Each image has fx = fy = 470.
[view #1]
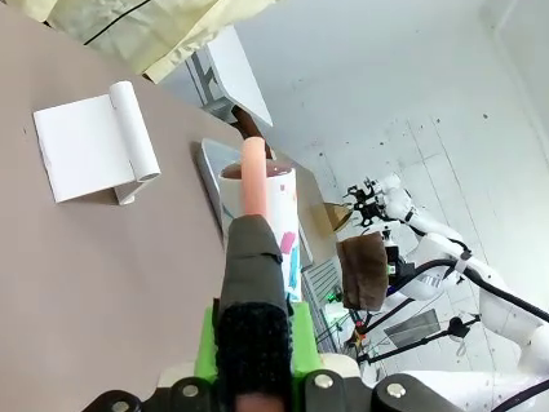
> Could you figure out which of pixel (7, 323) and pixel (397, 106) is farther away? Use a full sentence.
Given pixel (7, 323) and pixel (397, 106), the farther one from the lens is pixel (397, 106).
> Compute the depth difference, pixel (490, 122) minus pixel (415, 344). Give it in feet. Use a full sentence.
Compared with pixel (415, 344), pixel (490, 122) is farther from the lens by 3.0 feet.
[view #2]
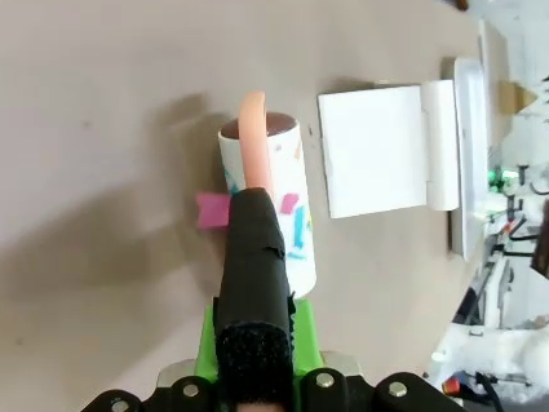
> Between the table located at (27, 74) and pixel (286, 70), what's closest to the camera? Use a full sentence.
Weighing the table located at (27, 74) against pixel (286, 70) for camera distance, the nearer is the table located at (27, 74).
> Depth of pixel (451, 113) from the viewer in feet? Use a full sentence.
In this image, the depth of pixel (451, 113) is roughly 1.2 feet.
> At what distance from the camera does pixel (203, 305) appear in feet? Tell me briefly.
The picture puts pixel (203, 305) at a depth of 0.9 feet.
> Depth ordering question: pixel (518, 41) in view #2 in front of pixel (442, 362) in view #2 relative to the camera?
no
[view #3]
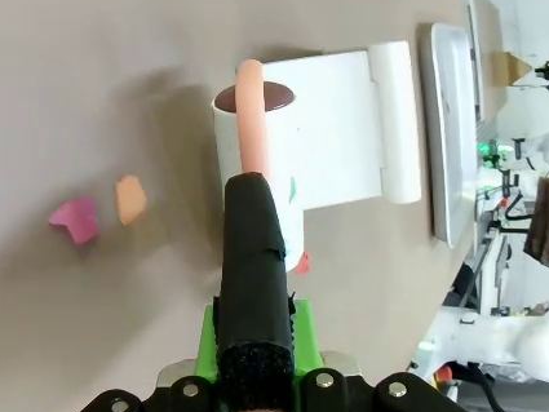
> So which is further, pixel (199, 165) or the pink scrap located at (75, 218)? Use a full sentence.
Seen from the camera, of pixel (199, 165) and the pink scrap located at (75, 218) the further one is pixel (199, 165).
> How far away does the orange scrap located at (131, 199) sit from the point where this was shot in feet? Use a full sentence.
In camera coordinates, the orange scrap located at (131, 199) has a depth of 0.7 feet.
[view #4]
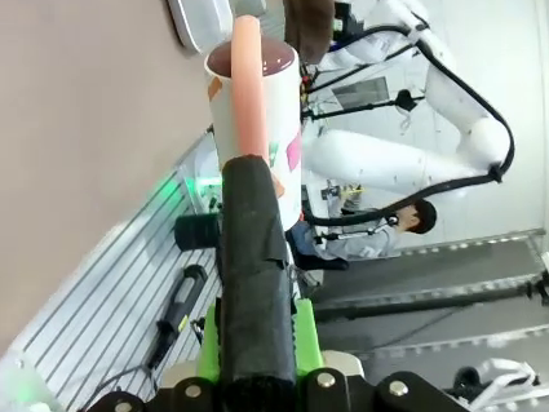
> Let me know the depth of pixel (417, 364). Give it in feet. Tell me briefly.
In camera coordinates, pixel (417, 364) has a depth of 10.8 feet.
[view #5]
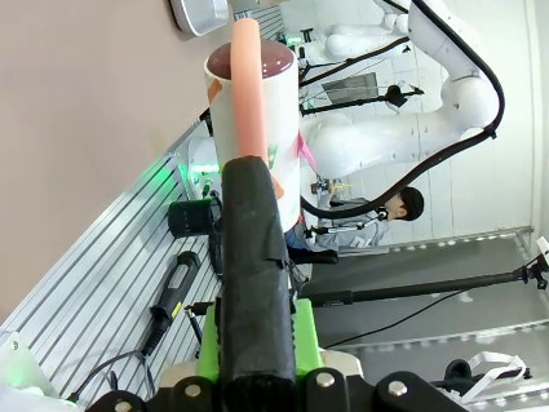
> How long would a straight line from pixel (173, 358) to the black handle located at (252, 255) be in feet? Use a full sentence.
Pixel (173, 358) and the black handle located at (252, 255) are 2.7 feet apart.
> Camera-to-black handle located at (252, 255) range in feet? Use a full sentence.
The black handle located at (252, 255) sits 0.4 feet from the camera.
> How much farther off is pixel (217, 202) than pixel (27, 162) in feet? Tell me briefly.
The range offset of pixel (217, 202) beyond pixel (27, 162) is 2.2 feet.
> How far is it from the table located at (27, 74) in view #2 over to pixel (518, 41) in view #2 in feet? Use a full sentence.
The distance separating the table located at (27, 74) in view #2 and pixel (518, 41) in view #2 is roughly 13.0 feet.
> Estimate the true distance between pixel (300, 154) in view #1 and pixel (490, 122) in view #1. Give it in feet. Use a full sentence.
The actual distance between pixel (300, 154) in view #1 and pixel (490, 122) in view #1 is close to 5.6 feet.
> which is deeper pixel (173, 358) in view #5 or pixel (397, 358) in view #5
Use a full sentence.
Between pixel (173, 358) in view #5 and pixel (397, 358) in view #5, the object deeper in the scene is pixel (397, 358) in view #5.
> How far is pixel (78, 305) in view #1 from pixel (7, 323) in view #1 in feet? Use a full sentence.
The straight-line distance between pixel (78, 305) in view #1 and pixel (7, 323) in view #1 is 0.3 feet.
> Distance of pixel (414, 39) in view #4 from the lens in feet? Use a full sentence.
From the lens, pixel (414, 39) in view #4 is about 3.5 feet away.
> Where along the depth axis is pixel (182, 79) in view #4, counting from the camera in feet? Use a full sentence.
The z-distance from the camera to pixel (182, 79) in view #4 is 2.5 feet.
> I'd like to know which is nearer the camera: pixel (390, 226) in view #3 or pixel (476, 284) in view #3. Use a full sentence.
For pixel (390, 226) in view #3 versus pixel (476, 284) in view #3, closer to the camera is pixel (390, 226) in view #3.
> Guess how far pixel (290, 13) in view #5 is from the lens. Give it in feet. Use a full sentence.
From where the picture was taken, pixel (290, 13) in view #5 is about 11.9 feet away.
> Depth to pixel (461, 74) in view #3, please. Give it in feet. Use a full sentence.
From the lens, pixel (461, 74) in view #3 is about 2.9 feet away.
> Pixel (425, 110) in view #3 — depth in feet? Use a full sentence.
Pixel (425, 110) in view #3 appears at a camera distance of 2.2 feet.
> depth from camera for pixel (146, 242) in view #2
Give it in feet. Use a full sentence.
Seen from the camera, pixel (146, 242) in view #2 lies at a depth of 0.7 feet.
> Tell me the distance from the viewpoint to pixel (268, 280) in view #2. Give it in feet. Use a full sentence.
The distance between the lens and pixel (268, 280) in view #2 is 0.4 feet.
